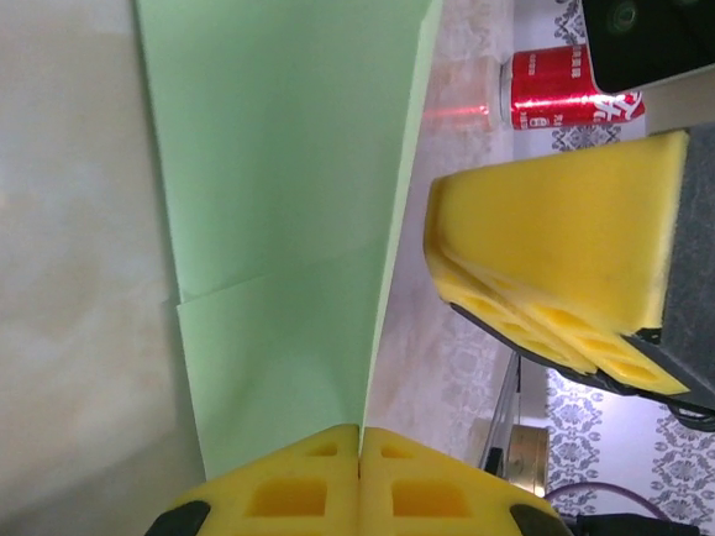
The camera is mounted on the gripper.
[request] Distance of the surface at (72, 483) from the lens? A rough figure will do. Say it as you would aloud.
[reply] seven centimetres
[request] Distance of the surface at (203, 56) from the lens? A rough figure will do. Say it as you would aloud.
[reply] eight centimetres
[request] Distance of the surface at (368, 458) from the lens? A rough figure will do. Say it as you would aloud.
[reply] eight centimetres
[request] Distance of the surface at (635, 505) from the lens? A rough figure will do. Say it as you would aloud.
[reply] sixty-three centimetres
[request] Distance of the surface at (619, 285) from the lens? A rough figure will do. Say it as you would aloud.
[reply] eight centimetres
